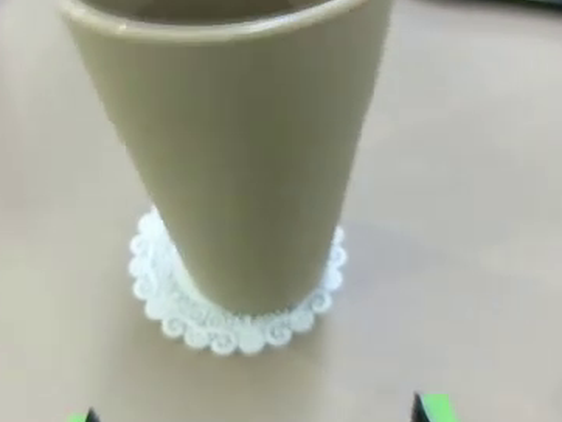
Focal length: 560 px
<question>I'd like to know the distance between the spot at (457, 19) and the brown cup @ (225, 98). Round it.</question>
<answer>roughly 29 cm</answer>
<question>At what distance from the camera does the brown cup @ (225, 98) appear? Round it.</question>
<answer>roughly 12 cm</answer>
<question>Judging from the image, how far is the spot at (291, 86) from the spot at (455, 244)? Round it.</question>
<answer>roughly 17 cm</answer>
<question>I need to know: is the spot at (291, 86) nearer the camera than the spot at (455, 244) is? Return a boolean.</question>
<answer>true</answer>
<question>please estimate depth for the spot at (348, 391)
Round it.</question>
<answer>roughly 22 cm</answer>
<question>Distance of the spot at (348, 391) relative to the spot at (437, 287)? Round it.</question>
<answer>roughly 6 cm</answer>
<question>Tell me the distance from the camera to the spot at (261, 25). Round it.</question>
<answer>roughly 10 cm</answer>
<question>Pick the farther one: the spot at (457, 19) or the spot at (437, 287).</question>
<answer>the spot at (457, 19)</answer>
